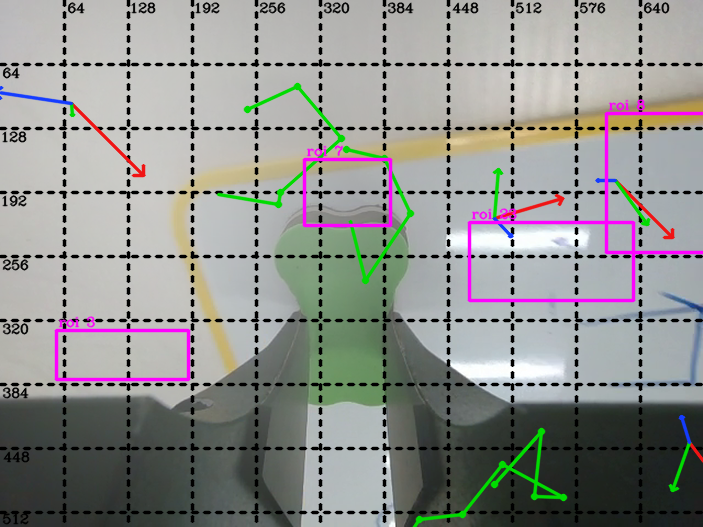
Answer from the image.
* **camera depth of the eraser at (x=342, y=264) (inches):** 5
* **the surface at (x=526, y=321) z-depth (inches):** 6
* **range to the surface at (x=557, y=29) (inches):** 5
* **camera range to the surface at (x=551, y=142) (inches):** 5
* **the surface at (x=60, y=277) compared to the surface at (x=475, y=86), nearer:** surface at (x=475, y=86)
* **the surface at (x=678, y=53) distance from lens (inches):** 4
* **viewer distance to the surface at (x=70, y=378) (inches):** 8
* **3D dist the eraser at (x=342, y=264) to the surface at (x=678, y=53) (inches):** 4
